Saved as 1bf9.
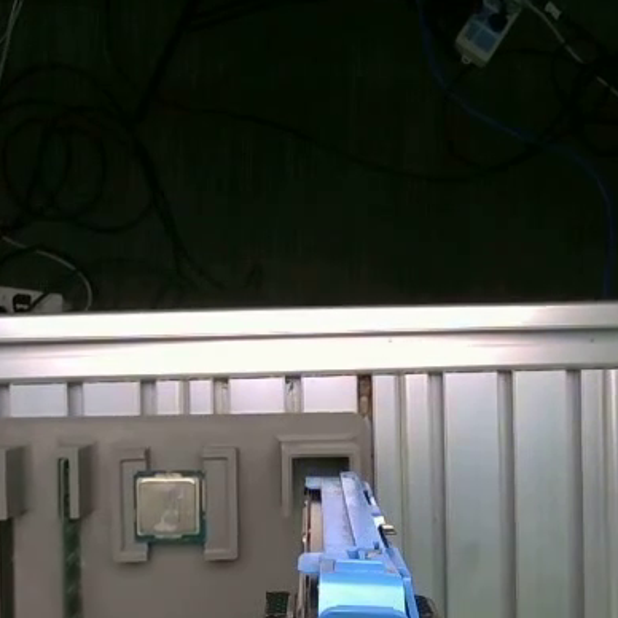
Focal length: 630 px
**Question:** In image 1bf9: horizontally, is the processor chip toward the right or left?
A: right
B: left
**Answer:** B: left

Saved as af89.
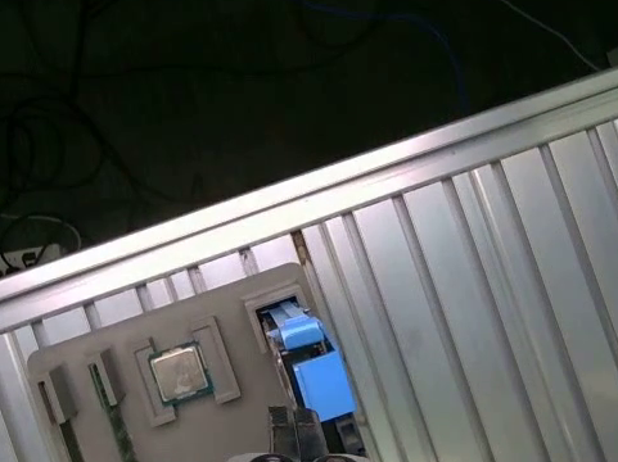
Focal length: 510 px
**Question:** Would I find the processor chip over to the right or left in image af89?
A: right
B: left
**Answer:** B: left

